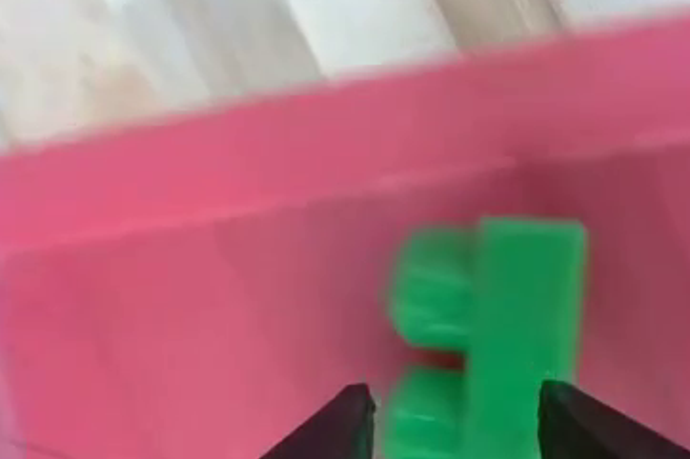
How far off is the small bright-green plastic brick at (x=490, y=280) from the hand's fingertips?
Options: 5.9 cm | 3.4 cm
3.4 cm
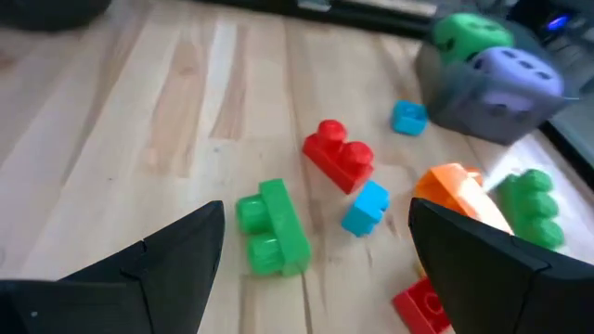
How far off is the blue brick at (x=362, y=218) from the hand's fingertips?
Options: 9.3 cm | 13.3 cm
13.3 cm
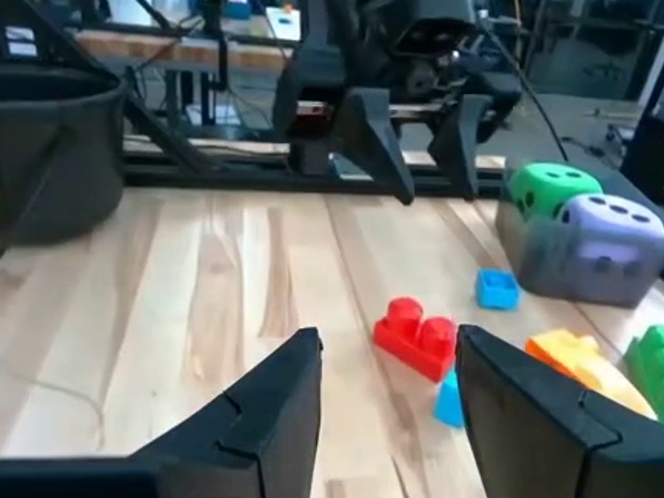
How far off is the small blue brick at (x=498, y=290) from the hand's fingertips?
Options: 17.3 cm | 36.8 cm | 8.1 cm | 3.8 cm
36.8 cm
